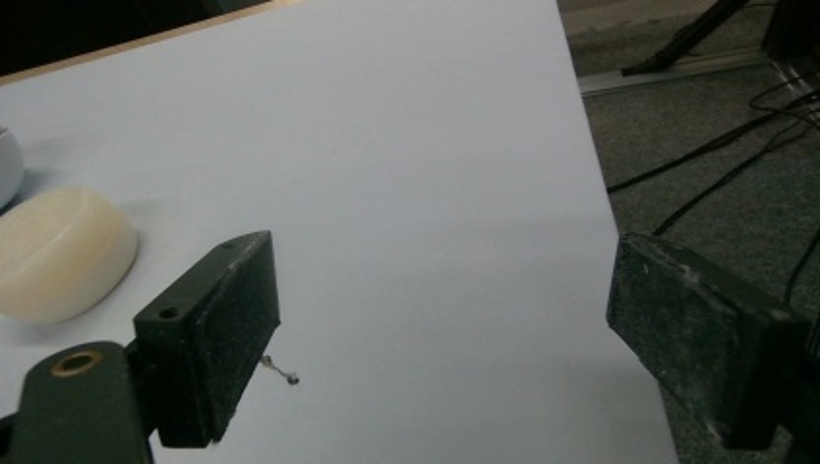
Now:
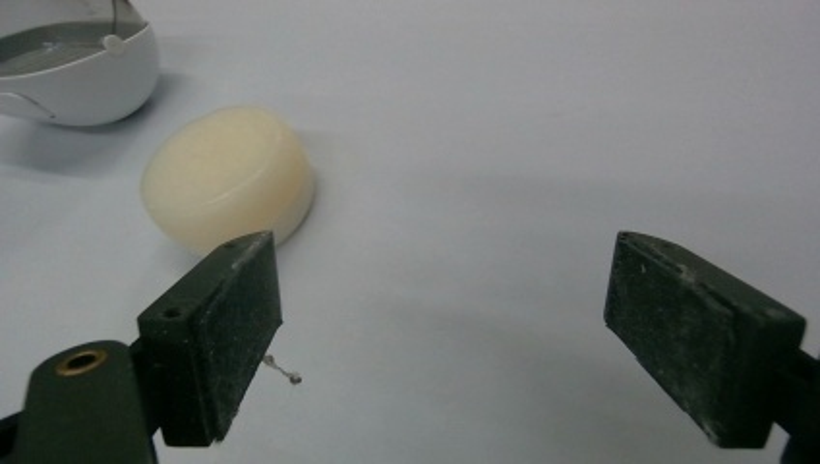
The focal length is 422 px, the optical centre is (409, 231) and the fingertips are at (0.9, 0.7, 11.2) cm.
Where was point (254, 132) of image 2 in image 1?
[63, 205]
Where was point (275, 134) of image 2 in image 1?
[82, 205]
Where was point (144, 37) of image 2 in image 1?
[5, 142]
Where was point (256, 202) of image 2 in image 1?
[57, 264]
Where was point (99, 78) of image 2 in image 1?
out of view
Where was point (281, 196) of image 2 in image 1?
[89, 255]
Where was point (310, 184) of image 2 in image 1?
[132, 243]
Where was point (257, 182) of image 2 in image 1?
[60, 247]
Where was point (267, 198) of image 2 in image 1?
[73, 259]
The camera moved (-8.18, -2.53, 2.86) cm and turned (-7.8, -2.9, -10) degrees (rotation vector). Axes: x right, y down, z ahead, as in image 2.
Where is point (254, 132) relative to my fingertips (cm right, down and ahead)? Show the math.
In image 1: (63, 205)
Lens distortion: small
With the camera's turn undone = (63, 205) rotated by (7.8, 2.9, 10) degrees = (103, 91)
Shift in x = 103 - 254 = -151 px
Pixels from centre = 103 - 409 = -306 px
Depth = (focal length * move right - pixels from centre * move ahead) / shift = (422 * (-8.18) - (-306) * 2.86) / (-151) = (-3451.96 - (-875.16)) / (-151) = -2576.8 / (-151) = 17.1 cm
Right of the camera = (x - centre x) * depth / focal length = (254 - 409) * 17.1 / 422 = -6.3 cm
Down from the camera = (y - centre y) * depth / focal length = (132 - 231) * 17.1 / 422 = -4.0 cm
From the fingertips = (right, down, depth) - fingertips = (-6.3, -4.0, 17.1) - (0.9, 0.7, 11.2) = (-7.2, -4.7, 5.9) cm
Is that point where the fingertips would close? no
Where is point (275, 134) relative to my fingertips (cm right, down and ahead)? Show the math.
In image 1: (82, 205)
Lens distortion: small
With the camera's turn undone = (82, 205) rotated by (7.8, 2.9, 10) degrees = (121, 94)
Shift in x = 121 - 275 = -154 px
Pixels from centre = 121 - 409 = -288 px
Depth = (focal length * move right - pixels from centre * move ahead) / shift = (422 * (-8.18) - (-288) * 2.86) / (-154) = (-3451.96 - (-823.68)) / (-154) = -2628.28 / (-154) = 17.1 cm
Right of the camera = (x - centre x) * depth / focal length = (275 - 409) * 17.1 / 422 = -5.4 cm
Down from the camera = (y - centre y) * depth / focal length = (134 - 231) * 17.1 / 422 = -3.9 cm
From the fingertips = (right, down, depth) - fingertips = (-5.4, -3.9, 17.1) - (0.9, 0.7, 11.2) = (-6.3, -4.6, 5.9) cm
Is that point where the fingertips would close? no
